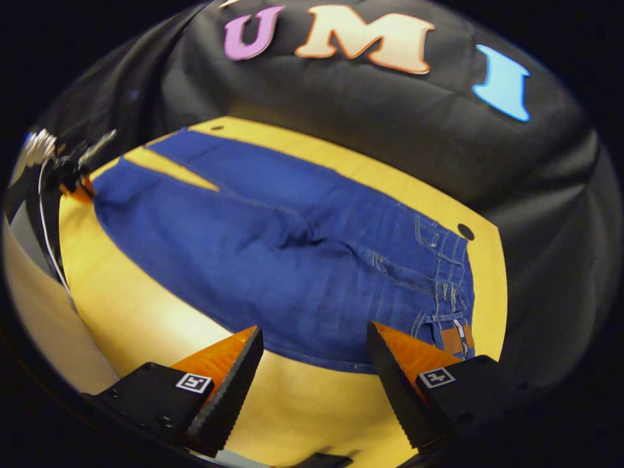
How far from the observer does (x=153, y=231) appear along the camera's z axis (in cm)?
26.8

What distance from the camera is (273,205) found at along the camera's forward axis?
34.3cm

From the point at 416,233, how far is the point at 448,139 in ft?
1.221

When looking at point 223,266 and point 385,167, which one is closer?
point 223,266

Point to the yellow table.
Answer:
[159, 325]

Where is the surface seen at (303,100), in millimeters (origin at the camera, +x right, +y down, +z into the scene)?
(-29, -506, 562)

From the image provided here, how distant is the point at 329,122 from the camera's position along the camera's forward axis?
591 mm

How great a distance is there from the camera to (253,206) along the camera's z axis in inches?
13.27

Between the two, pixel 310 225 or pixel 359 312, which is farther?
pixel 310 225

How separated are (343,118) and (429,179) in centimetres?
34.9

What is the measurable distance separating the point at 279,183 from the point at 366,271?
0.820 ft

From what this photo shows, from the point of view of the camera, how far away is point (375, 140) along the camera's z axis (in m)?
0.570

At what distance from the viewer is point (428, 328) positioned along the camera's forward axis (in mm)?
214

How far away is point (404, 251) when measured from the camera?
315mm

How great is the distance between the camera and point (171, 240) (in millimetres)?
265

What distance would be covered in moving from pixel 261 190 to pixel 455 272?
1.270ft

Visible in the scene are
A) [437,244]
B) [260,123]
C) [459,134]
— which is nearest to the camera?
[437,244]

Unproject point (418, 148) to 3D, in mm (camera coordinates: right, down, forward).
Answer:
(314, -291, 515)
